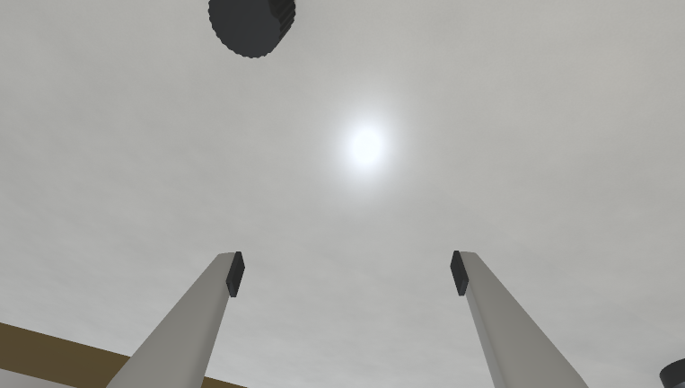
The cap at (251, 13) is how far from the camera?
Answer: About 0.145 m.
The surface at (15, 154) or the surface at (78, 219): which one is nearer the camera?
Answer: The surface at (15, 154).
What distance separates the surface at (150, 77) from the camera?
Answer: About 0.203 m.
